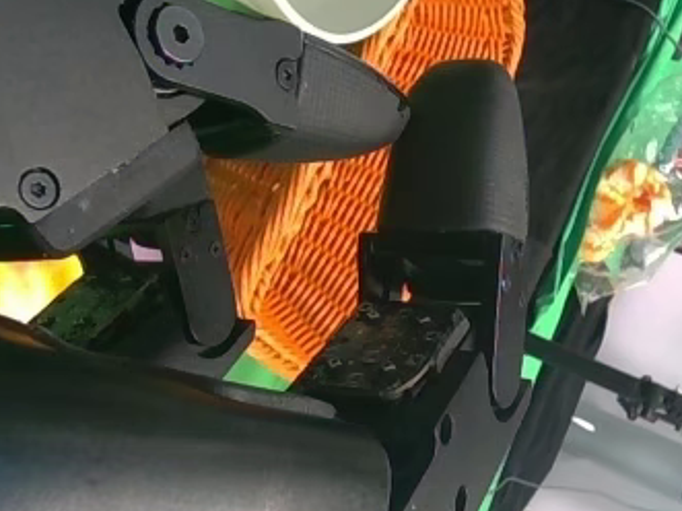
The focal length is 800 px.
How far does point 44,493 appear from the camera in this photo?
0.223 feet

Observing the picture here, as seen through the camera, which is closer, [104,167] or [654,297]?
[104,167]

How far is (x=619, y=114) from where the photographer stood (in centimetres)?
95.4

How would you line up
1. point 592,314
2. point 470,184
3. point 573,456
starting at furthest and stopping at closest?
point 573,456
point 592,314
point 470,184

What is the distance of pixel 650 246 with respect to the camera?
3.189 feet

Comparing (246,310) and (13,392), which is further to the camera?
(246,310)

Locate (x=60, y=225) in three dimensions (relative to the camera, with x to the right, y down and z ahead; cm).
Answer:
(-3.4, -0.4, 10.1)

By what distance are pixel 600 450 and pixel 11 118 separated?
1.51m

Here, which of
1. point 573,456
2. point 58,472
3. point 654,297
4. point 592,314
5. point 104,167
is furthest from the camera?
point 654,297

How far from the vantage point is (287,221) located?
342 millimetres

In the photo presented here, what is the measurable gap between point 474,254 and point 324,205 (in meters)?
0.37

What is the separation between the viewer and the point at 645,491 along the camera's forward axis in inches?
57.16

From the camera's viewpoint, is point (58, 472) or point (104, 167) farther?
point (104, 167)

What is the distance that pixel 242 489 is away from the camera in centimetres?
8.2

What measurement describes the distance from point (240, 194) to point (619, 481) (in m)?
1.32

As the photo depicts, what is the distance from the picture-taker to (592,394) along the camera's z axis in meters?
1.46

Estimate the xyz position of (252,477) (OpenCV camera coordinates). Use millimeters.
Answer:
(-9, 23, 83)

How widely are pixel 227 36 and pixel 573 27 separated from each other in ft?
3.08

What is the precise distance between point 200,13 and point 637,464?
150.8cm

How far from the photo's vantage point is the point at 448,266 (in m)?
0.15

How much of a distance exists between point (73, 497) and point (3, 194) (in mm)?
41

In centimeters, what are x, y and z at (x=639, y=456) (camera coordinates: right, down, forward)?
(55.3, 37.3, 144.0)

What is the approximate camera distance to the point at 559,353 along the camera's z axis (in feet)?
2.72
